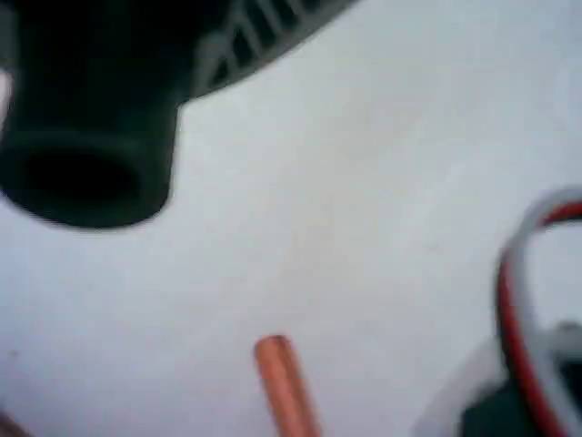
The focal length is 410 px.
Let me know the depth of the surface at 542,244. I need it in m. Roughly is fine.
0.25 m.

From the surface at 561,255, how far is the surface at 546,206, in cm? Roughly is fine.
3 cm.

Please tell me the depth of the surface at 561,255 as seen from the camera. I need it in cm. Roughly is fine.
25 cm.

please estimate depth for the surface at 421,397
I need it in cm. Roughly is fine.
27 cm.

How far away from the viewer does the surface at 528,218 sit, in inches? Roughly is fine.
10 in.

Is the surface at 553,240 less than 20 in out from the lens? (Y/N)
Y.

